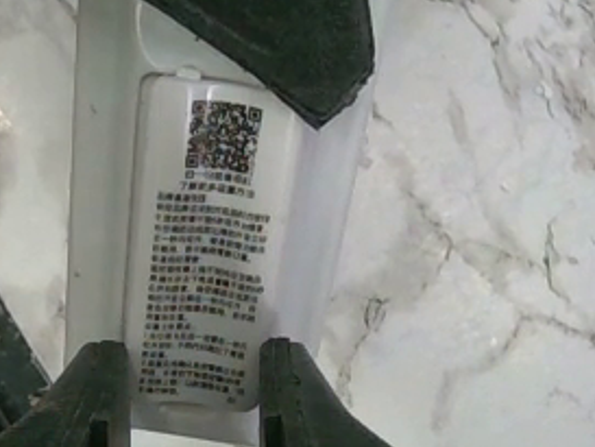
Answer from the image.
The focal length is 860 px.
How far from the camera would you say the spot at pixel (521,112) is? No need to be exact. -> 13 in
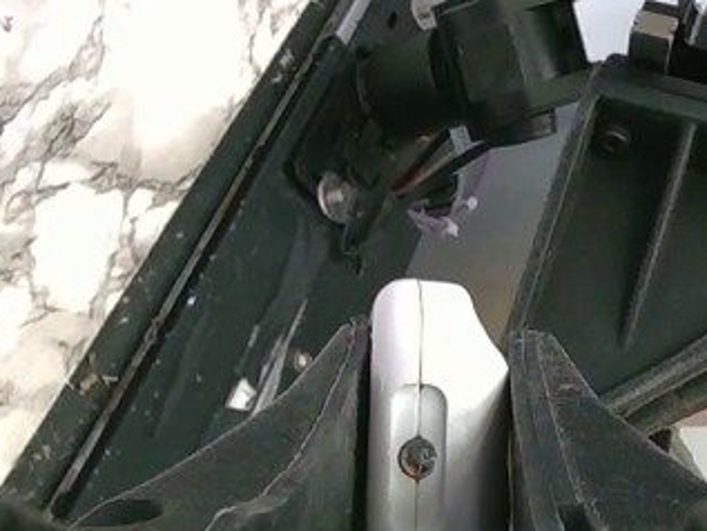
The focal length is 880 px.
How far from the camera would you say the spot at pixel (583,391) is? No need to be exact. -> 4 in
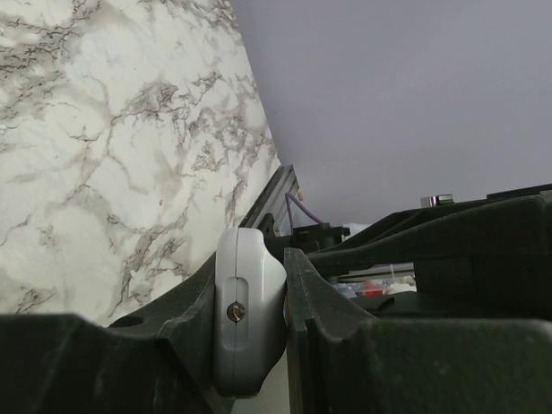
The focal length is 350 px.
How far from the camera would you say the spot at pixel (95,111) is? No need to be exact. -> 12 in
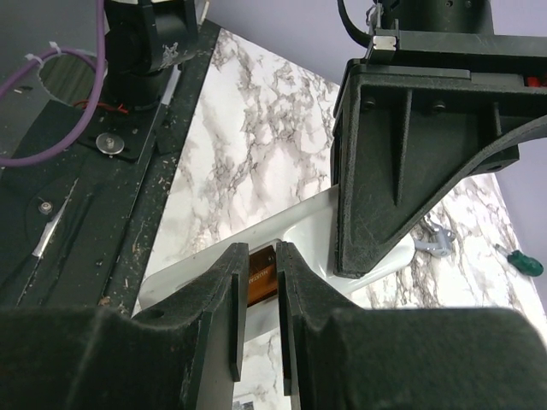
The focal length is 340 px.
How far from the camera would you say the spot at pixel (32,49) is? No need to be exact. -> 16 in
